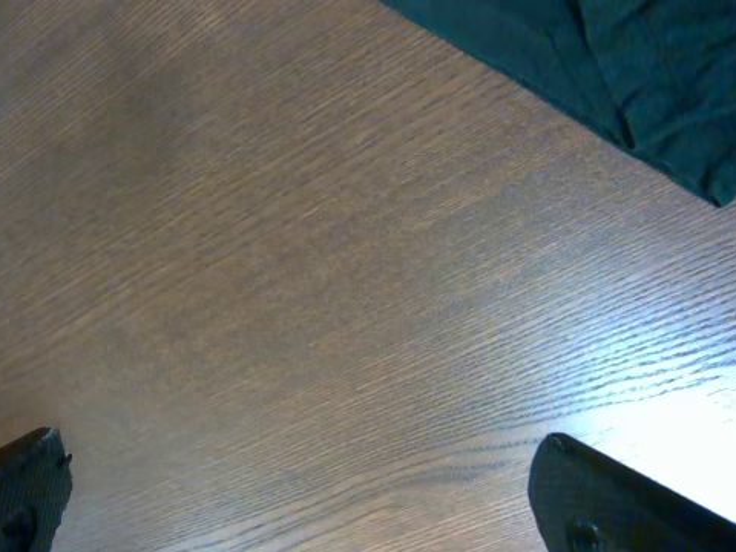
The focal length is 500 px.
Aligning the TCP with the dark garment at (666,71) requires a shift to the right.
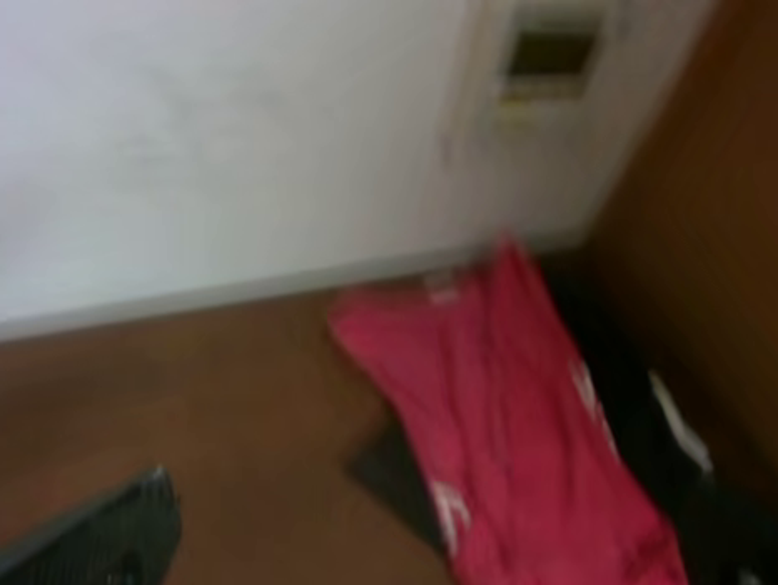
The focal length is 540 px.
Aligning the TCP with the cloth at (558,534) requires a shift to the right.
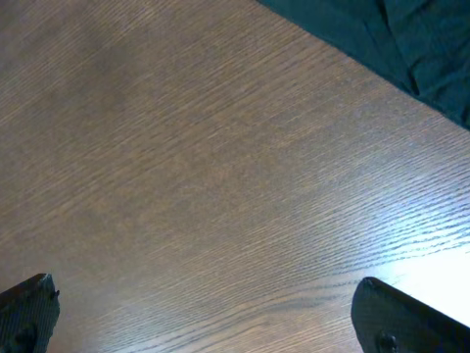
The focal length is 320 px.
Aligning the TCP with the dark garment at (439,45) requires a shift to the right.
